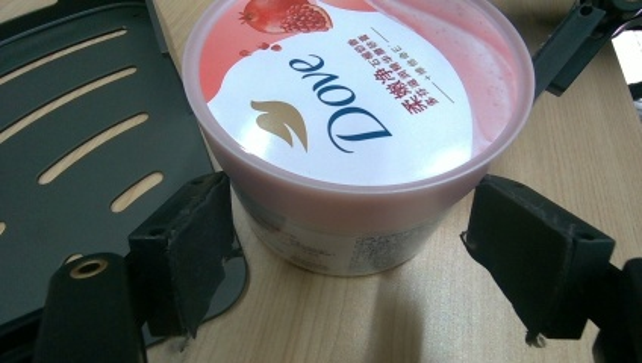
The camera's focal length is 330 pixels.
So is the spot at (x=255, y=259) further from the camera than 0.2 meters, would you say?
nope
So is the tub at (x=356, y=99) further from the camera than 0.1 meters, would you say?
nope
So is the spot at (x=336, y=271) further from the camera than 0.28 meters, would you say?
nope
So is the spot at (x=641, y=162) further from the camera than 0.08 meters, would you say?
yep
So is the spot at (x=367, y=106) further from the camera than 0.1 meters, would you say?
nope
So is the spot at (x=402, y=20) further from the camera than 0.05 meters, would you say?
yep
